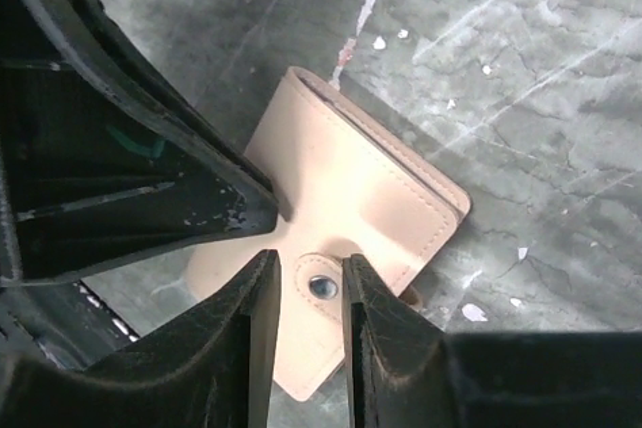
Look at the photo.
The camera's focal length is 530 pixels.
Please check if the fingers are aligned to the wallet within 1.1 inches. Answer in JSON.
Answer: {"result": true}
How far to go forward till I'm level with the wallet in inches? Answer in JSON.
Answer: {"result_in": 1.1}
